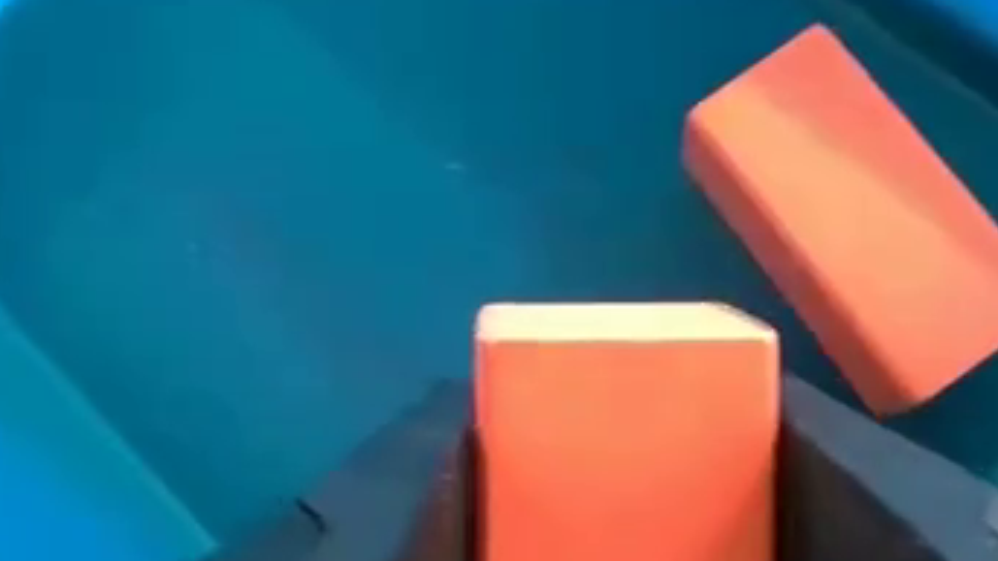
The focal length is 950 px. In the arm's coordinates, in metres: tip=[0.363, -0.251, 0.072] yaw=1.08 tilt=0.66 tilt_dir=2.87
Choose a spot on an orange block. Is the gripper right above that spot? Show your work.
Orange block: pixel (624, 466)
Going straight down, the gripper lands at: (620, 414)
Error right in the picture ≈ 0.002 m
Error up in the picture ≈ -0.007 m
Picture right, in the arm's axes = (cos(yaw), sin(yaw)) = (cos(1.08), sin(1.08)) = (0.471, 0.882)
Picture up, in the arm's axes = (-sin(yaw), cos(yaw)) = (-0.882, 0.471)
Move = error right × picture right + error up × picture up = 0.002 × (0.471, 0.882) + (-0.007) × (-0.882, 0.471) = (0.007, -0.002) m
Target = tip + move = (0.363, -0.251) + (0.007, -0.002) = (0.370, -0.253) m
Distance to move = √(0.007² + (-0.002)²) = 0.007 m
Lined up (within 0.02 m)? 0.007 < 0.02, so yes
